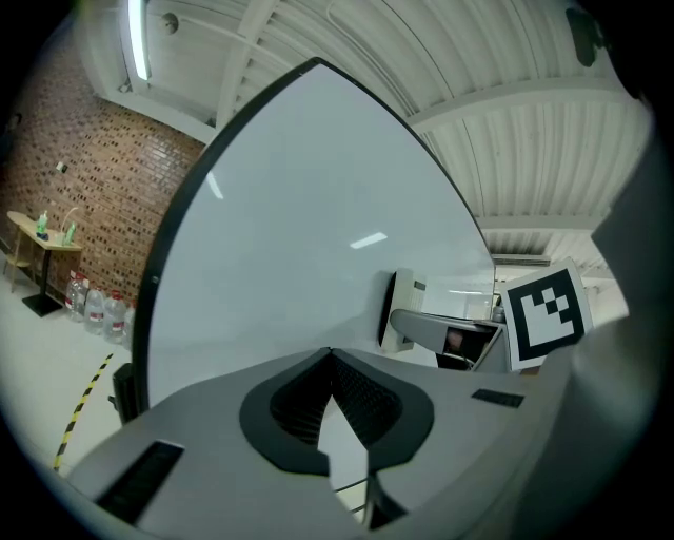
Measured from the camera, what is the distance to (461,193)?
5.405 ft

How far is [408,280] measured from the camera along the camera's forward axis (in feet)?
0.664

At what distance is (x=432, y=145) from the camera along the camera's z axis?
123.7 centimetres

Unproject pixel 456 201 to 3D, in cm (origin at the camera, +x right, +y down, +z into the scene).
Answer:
(41.0, -21.1, 43.4)

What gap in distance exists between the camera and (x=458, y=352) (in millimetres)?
119

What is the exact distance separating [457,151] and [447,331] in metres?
1.965

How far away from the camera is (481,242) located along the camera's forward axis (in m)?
0.590

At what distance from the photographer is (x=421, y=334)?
6.18 inches

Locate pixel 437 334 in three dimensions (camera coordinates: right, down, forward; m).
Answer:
(0.108, 0.073, 0.141)

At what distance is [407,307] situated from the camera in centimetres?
19.9

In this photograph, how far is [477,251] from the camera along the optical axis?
1.772ft

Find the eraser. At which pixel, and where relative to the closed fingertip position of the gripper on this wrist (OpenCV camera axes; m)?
[404, 287], offset (0.088, -0.023, 0.093)

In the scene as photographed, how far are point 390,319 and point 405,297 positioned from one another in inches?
1.39

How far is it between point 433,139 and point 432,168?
144.7cm
